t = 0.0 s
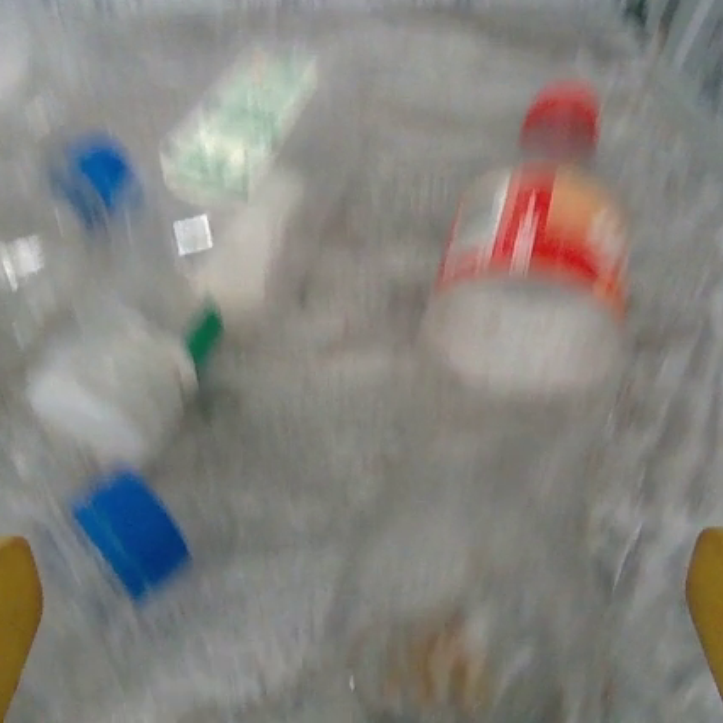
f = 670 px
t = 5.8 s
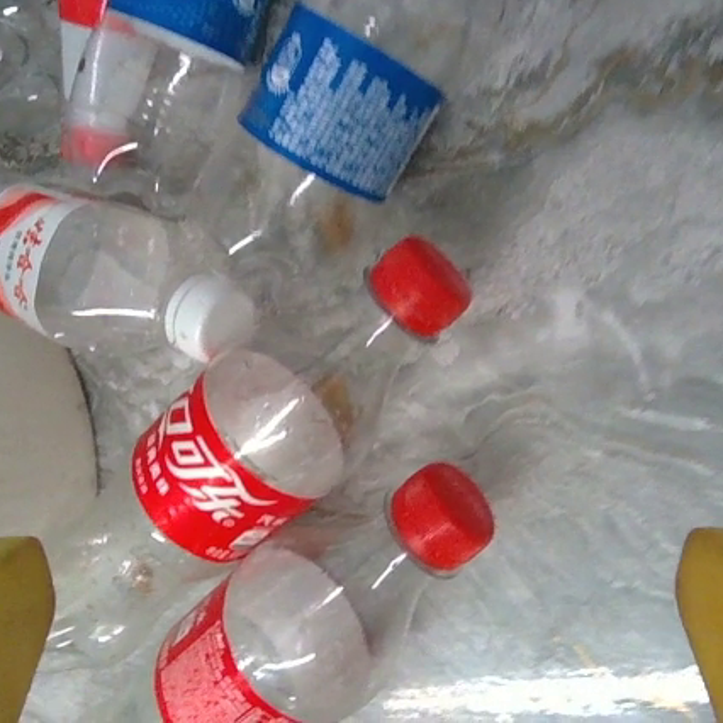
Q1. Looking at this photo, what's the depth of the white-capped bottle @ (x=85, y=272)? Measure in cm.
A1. 25 centimeters

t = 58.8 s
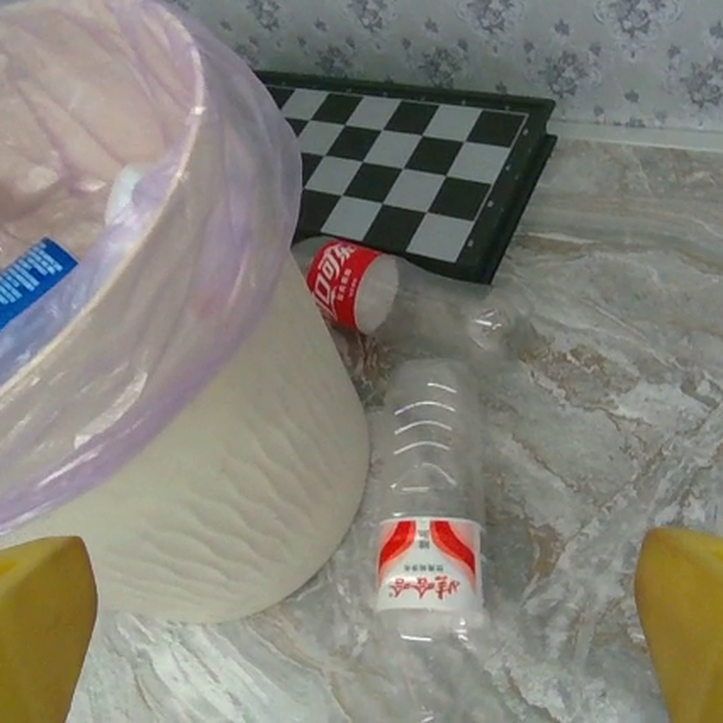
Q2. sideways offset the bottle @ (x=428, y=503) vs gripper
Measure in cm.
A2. right 4 centimeters

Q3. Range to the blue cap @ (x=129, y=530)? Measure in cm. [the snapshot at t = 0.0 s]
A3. 16 centimeters

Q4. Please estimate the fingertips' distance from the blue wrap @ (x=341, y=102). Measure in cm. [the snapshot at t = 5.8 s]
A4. 14 centimeters

